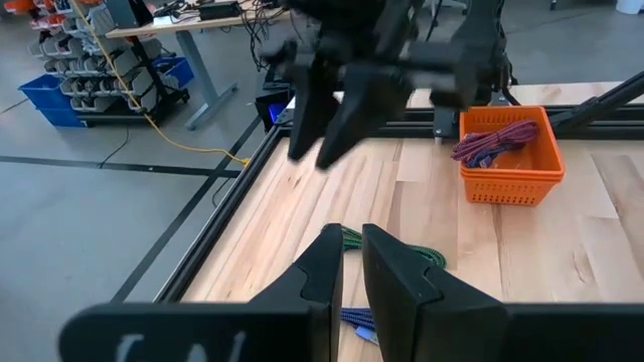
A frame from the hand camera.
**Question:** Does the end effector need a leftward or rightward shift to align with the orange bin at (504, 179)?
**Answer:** right

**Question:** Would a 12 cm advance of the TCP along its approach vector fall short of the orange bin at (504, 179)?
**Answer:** yes

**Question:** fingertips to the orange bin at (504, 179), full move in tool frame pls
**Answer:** 21.3 cm to the right / 7.7 cm down / 28.6 cm forward

